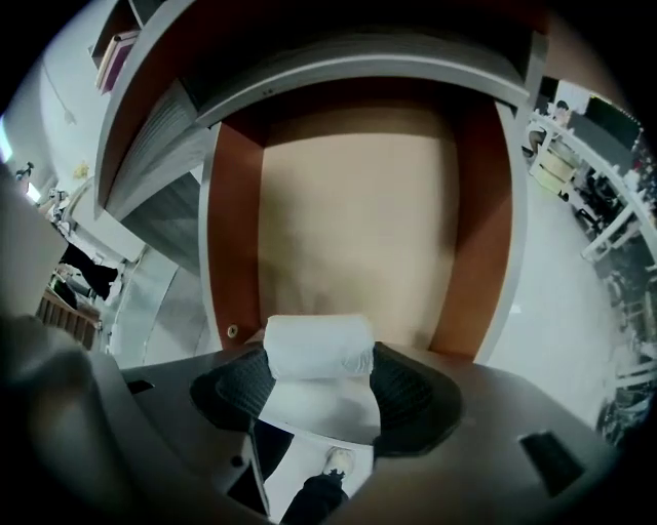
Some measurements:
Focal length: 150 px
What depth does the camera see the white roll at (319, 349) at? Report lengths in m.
The white roll at (319, 349) sits about 0.077 m away.

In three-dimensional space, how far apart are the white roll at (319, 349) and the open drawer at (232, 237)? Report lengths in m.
That's roughly 0.099 m.

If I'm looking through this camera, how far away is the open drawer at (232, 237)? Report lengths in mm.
Maybe 106 mm.

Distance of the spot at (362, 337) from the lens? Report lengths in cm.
Close to 8.0 cm.

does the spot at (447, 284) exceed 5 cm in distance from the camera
yes

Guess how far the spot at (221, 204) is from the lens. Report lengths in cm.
Depth: 9.2 cm.

